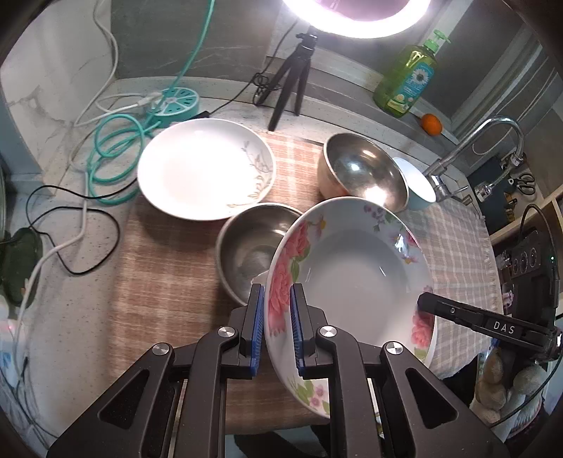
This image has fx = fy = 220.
Does the camera see the spot at (414, 209) at a greater distance than the checked cloth at (169, 267)? Write 1 for yes and 0 for no.
Answer:
1
Does the camera see the spot at (337, 202) at a greater distance than the spot at (244, 115)? Write 1 for yes and 0 for no.
Answer:
0
Does the camera see the spot at (182, 249) at a greater distance than the spot at (323, 396)? Write 1 for yes and 0 for no.
Answer:
1
